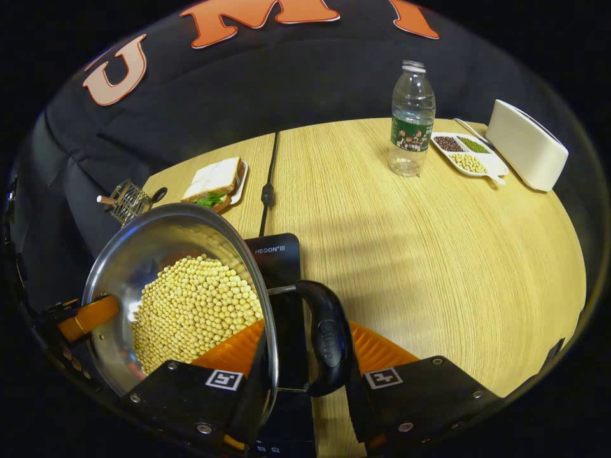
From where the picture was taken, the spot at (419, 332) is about 16.2 centimeters away.
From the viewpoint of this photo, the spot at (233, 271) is 18.5 centimeters away.
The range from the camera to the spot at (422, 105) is 18.2 centimeters.
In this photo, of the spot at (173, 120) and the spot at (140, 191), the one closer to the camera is the spot at (140, 191).
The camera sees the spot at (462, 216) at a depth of 23.3 centimeters.
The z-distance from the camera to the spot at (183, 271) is 19.9 centimeters.
